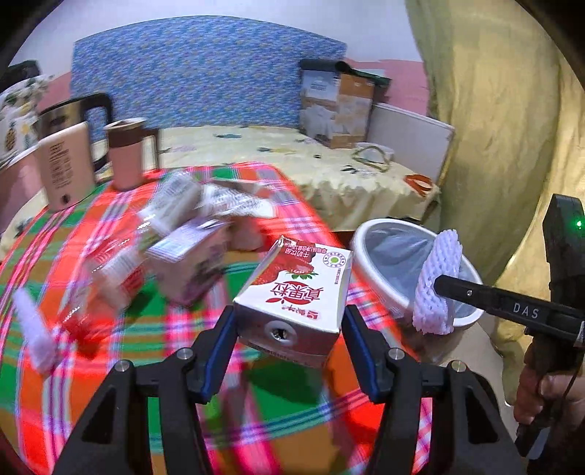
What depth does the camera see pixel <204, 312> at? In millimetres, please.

About 182 millimetres.

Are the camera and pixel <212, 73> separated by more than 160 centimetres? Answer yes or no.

no

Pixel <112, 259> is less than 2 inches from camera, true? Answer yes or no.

no

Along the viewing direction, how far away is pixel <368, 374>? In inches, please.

2.8 inches or so.

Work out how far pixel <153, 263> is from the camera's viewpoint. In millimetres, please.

I'd estimate 158 millimetres.

